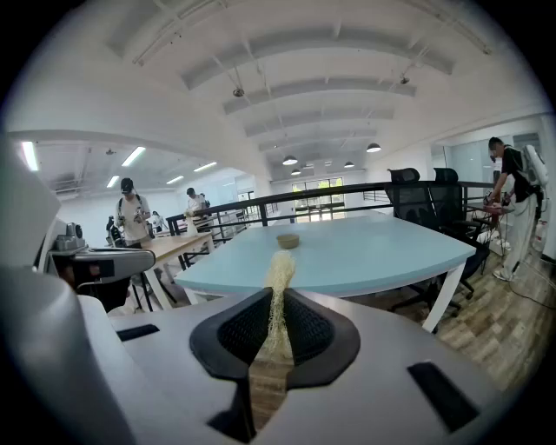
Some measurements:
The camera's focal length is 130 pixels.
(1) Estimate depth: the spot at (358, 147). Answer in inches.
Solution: The depth is 191.2 inches.
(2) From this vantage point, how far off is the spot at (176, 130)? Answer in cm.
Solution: Its depth is about 159.4 centimetres.
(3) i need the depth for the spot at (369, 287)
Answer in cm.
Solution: The camera is 27.5 centimetres from the spot at (369, 287).
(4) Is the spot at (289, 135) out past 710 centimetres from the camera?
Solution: no
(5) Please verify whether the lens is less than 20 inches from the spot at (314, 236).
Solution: no
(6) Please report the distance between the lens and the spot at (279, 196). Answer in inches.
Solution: Looks like 47.0 inches.
